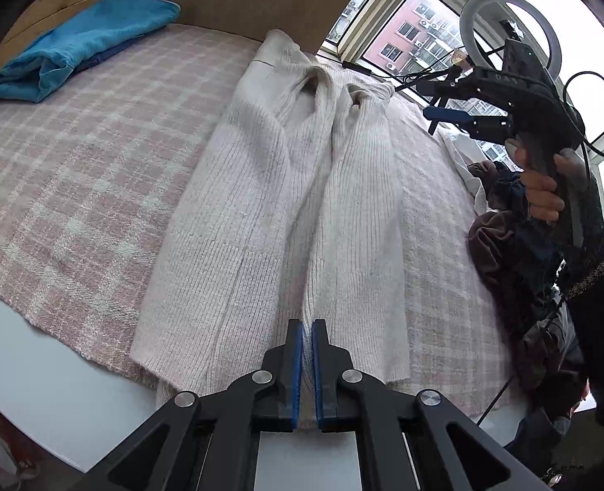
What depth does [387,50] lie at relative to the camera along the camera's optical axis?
457mm

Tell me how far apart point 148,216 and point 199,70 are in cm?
24.2

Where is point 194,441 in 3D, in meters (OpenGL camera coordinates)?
(-0.032, -0.056, -0.052)

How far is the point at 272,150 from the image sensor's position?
0.169m

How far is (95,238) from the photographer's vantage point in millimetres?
123

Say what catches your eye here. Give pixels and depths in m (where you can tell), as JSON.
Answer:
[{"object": "cream ribbed knit sweater", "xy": [271, 212], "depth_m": 0.149}, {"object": "pink plaid cloth", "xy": [87, 180]}, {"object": "folded blue cloth", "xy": [83, 45]}]

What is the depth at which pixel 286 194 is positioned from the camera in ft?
0.528

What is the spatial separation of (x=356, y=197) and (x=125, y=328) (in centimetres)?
18.1

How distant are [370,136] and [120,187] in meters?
0.240

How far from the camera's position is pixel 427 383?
0.616 ft

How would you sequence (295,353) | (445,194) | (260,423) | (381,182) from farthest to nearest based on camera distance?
(445,194), (381,182), (295,353), (260,423)

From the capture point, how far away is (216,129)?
0.179 m

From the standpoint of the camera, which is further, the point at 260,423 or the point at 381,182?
the point at 381,182

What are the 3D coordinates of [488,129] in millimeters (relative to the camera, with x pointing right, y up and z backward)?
(175, 113, -172)

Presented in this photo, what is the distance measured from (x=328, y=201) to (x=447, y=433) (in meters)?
0.153

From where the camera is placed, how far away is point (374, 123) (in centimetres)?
26.7

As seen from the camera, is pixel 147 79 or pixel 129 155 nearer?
pixel 129 155

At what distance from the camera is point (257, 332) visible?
117mm
